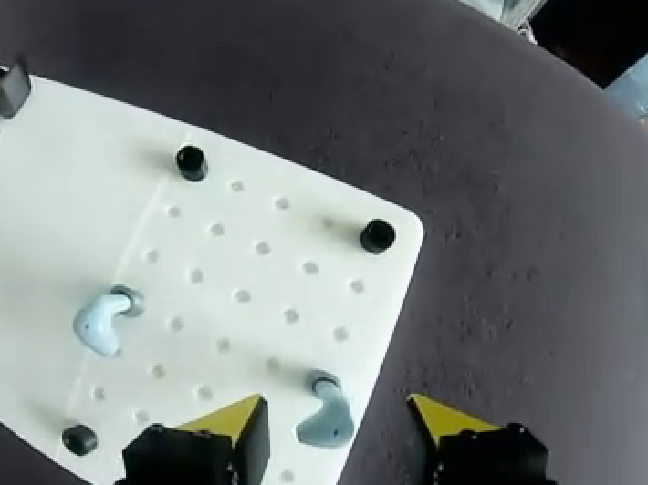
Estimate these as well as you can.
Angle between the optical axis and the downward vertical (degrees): 17
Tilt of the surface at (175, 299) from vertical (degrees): 90
